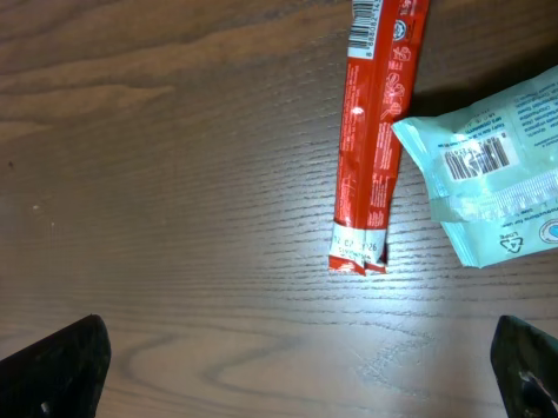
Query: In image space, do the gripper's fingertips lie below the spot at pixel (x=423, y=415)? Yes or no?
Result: no
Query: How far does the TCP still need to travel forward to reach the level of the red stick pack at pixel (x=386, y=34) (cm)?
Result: approx. 10.1 cm
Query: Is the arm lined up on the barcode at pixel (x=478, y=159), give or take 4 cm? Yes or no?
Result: no
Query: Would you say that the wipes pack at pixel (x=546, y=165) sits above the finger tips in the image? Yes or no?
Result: yes
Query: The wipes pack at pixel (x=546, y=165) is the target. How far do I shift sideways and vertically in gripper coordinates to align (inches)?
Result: right: 3.9 in / up: 1.0 in
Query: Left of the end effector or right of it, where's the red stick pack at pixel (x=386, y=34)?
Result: right
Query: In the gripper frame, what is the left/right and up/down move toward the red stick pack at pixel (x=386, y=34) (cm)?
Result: right: 3.7 cm / up: 7.2 cm
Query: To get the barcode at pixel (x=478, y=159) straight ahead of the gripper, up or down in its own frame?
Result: up
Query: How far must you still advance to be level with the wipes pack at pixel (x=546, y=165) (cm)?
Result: approx. 7.2 cm
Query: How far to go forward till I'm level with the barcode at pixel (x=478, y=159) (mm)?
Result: approx. 80 mm
